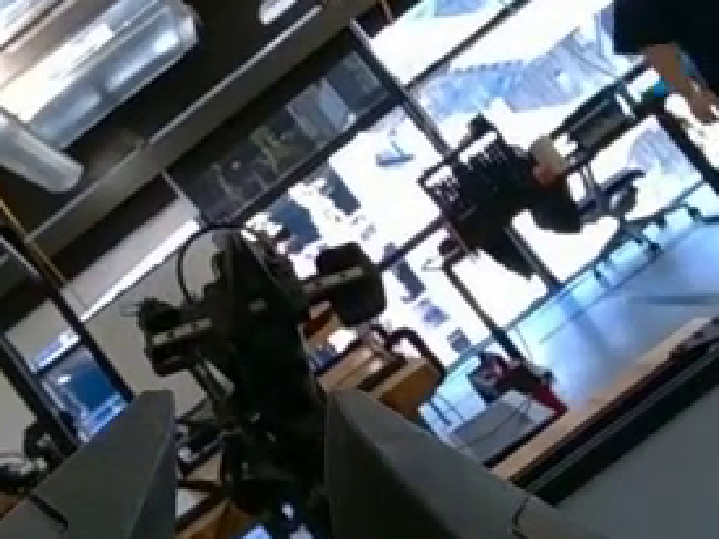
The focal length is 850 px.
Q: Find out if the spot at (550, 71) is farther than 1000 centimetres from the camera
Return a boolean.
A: false
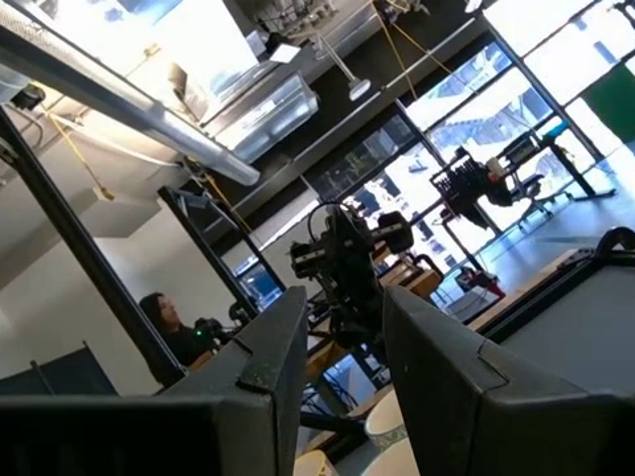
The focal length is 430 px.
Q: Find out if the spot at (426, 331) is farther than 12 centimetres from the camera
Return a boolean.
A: false
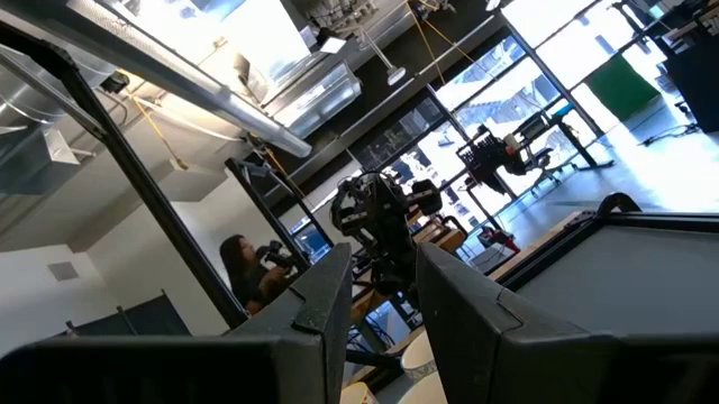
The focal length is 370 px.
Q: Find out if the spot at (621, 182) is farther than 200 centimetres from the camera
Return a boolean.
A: true
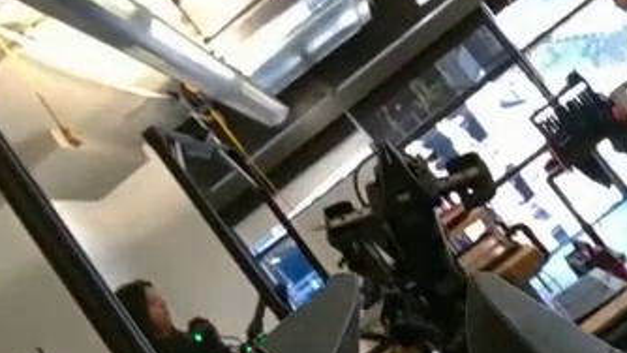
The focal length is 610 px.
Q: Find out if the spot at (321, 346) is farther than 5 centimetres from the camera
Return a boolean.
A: true
